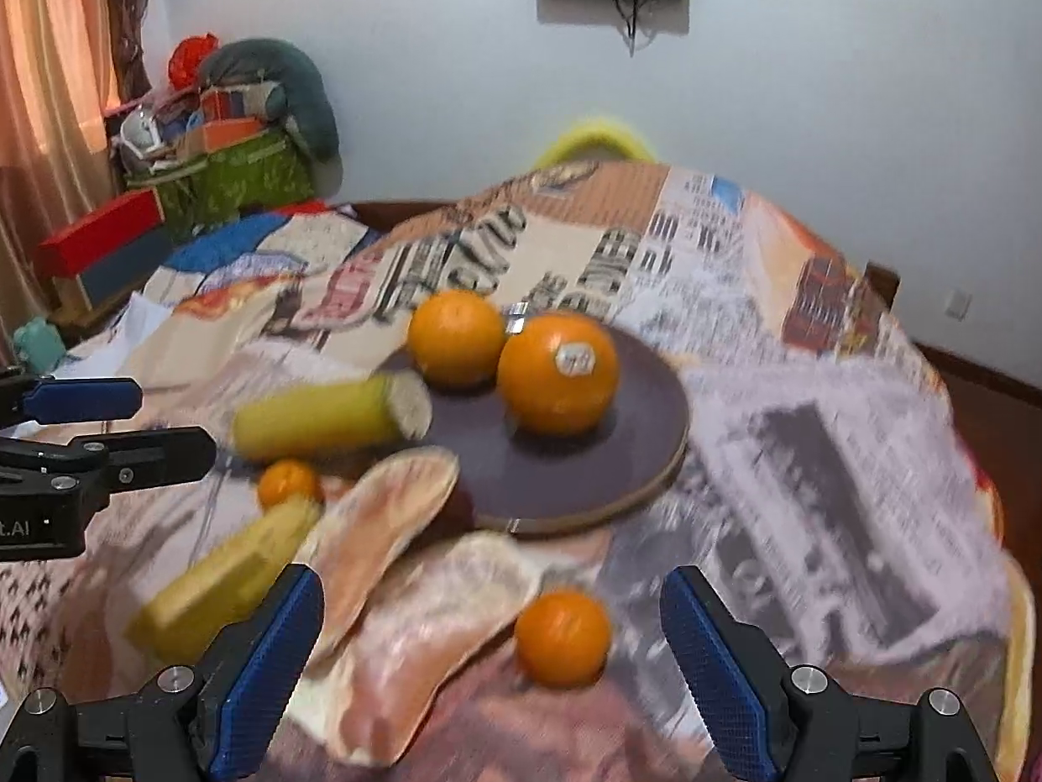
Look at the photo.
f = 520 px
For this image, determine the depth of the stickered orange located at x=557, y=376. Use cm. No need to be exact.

26 cm.

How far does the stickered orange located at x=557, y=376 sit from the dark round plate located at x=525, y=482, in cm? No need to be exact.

6 cm.

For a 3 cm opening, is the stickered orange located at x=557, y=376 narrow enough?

No.

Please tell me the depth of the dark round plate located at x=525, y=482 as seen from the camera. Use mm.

269 mm.

